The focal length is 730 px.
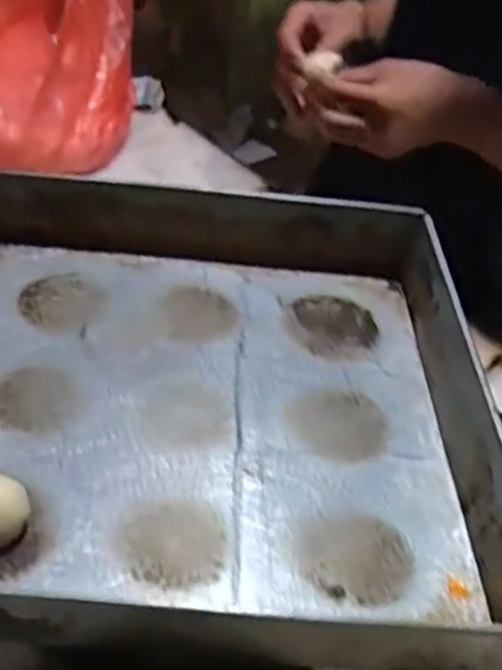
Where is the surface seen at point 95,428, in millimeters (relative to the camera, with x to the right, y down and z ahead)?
(-117, 70, 537)

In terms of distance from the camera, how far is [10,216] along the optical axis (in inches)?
26.88

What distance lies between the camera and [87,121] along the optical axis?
896 mm

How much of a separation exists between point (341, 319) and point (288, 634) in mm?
358

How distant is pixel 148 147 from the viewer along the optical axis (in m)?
0.992

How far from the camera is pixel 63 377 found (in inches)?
22.61

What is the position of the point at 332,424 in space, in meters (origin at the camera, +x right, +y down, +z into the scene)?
(0.062, 0.070, 0.575)

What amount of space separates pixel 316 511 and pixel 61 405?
208mm

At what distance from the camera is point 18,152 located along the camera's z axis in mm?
887

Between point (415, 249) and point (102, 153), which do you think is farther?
point (102, 153)

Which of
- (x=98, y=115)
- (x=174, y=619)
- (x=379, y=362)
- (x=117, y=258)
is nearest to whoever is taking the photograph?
(x=174, y=619)

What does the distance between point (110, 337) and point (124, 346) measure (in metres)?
0.016

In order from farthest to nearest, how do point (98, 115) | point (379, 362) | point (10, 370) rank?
point (98, 115)
point (379, 362)
point (10, 370)

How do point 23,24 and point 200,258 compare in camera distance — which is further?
point 23,24

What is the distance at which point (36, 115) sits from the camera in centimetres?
90.7

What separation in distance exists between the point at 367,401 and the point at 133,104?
61.5cm

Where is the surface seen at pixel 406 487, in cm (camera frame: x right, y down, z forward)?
(11.1, 11.0, 53.5)

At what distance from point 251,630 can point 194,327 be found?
31.5cm

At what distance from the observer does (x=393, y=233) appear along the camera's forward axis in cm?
70.6

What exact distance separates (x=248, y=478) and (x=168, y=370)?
0.124 meters

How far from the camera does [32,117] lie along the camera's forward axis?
0.906 m

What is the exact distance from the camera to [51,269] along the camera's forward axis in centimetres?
68.0
